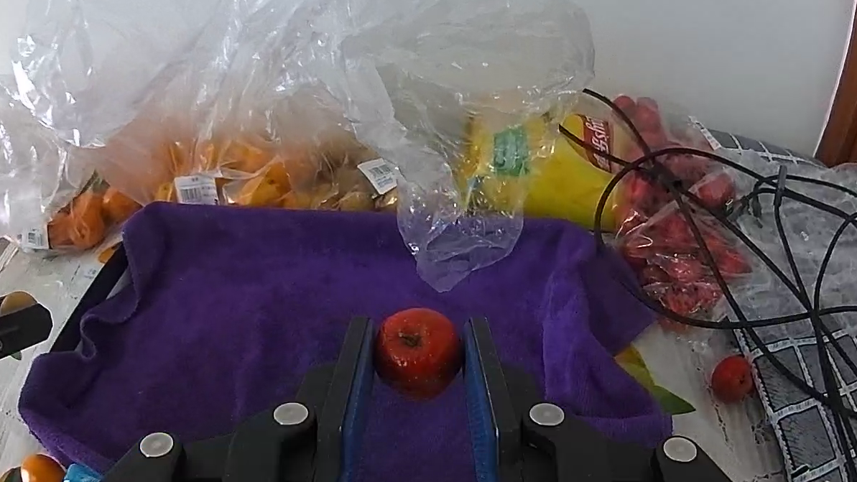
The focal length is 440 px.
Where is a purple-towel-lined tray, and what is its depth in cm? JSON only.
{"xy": [228, 301], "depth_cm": 28.1}
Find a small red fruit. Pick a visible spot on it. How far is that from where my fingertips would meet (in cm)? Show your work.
Where the fingertips would meet: pixel (422, 340), depth ~ 12.9 cm
Small red fruit: pixel (419, 350), depth ~ 10.7 cm
Forward = object depth - fingertip depth = 10.7 - 12.9 = -2.2 cm
Right of the fingertips ~ -0.1 cm
Down from the fingertips ~ -0.4 cm
Distance = sqrt(forward**2 + right**2 + down**2) = sqrt((-2.2)**2 + (-0.1)**2 + (-0.4)**2) = 2.2 cm
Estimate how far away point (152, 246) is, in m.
0.302
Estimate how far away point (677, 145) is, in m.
0.287
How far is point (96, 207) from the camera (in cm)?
33.9
